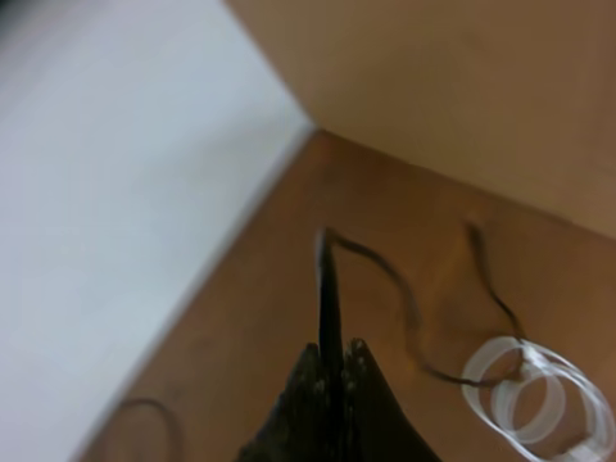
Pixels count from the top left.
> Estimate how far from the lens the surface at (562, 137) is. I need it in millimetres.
364 mm
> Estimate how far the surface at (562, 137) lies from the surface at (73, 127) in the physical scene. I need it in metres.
0.483 m
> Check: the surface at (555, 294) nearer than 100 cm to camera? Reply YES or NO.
YES
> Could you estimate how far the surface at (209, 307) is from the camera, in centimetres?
65.5 cm
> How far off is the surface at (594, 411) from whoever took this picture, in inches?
15.8 in
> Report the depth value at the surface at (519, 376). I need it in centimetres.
44.2 cm
